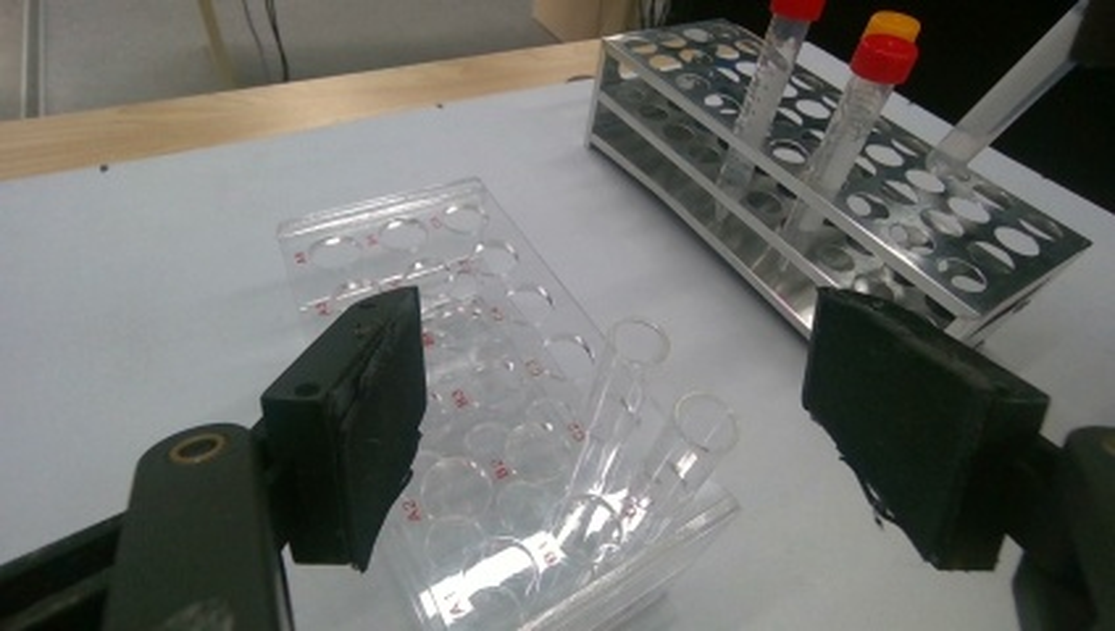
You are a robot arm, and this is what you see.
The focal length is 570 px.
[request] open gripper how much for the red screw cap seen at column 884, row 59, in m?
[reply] 0.020 metres.
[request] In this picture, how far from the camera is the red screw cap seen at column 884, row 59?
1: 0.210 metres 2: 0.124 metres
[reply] 1
